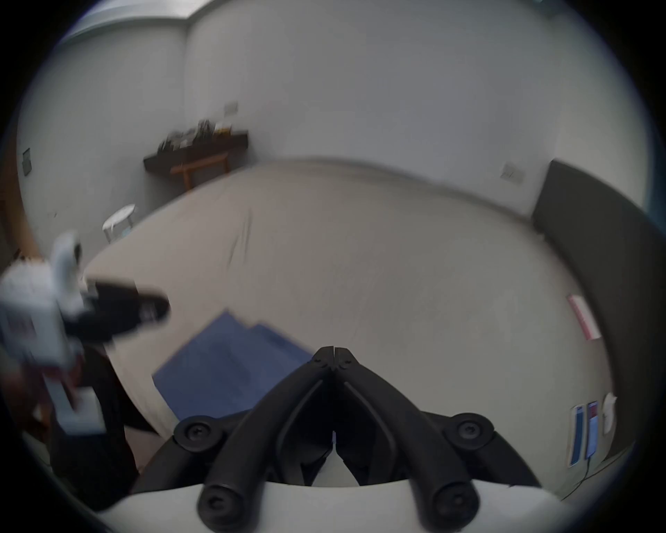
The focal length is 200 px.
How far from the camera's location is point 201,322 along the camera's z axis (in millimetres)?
299

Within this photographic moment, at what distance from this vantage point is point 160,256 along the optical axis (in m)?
0.430

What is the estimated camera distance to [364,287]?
387mm

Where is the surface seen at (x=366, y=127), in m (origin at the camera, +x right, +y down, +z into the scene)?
(0.216, -0.899, 1.058)

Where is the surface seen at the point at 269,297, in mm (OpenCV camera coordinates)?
(-118, 56, 356)

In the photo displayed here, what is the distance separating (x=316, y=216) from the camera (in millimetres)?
608

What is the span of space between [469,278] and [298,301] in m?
0.414

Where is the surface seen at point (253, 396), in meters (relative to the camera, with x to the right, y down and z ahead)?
(-0.102, 0.168, 0.209)

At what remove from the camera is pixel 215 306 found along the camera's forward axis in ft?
1.078

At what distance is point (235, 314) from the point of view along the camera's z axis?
321 mm

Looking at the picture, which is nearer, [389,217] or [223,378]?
[223,378]

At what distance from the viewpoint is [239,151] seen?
4.797ft

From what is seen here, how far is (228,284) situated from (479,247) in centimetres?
72.6

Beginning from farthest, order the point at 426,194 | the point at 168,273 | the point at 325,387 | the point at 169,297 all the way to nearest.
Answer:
the point at 426,194 → the point at 168,273 → the point at 169,297 → the point at 325,387

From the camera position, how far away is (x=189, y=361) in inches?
9.05

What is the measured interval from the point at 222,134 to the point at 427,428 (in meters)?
1.832

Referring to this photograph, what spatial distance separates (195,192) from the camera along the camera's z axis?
0.832 m

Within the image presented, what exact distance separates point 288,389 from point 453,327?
0.352 meters

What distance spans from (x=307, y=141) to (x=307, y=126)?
11.6cm

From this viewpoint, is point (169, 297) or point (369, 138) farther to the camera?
point (369, 138)

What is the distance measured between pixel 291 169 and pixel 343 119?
495 millimetres

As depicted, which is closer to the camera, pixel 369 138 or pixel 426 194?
pixel 426 194

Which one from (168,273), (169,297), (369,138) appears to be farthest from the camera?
(369,138)
